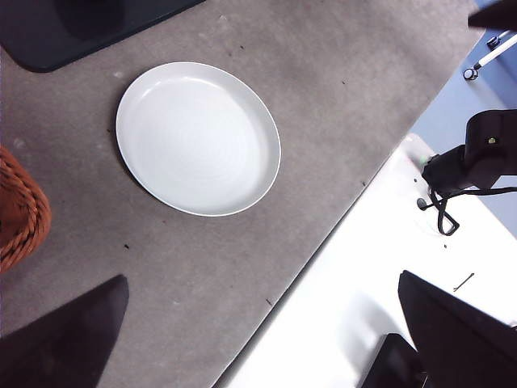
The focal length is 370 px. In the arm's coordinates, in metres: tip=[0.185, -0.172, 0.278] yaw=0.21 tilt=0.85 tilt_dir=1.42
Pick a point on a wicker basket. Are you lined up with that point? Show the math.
Wicker basket: pixel (20, 206)
Spot straight below the gripper: (162, 334)
Error right in the image ~ -0.123 m
Error up in the image ~ 0.085 m
Image right, in the arm's axes = (cos(yaw), sin(yaw)) = (cos(0.21), sin(0.21)) = (0.978, 0.208)
Image up, in the arm's axes = (-sin(yaw), cos(yaw)) = (-0.208, 0.978)
Move = error right * image right + error up * image up = -0.123 * (0.978, 0.208) + 0.085 * (-0.208, 0.978) = (-0.138, 0.058) m
Goal = tip + move = (0.185, -0.172) + (-0.138, 0.058) = (0.047, -0.114) m
Distance to move = sqrt((-0.138)**2 + 0.058**2) = 0.150 m
Lined up (within 0.02 m)? 0.150 >= 0.02, so no
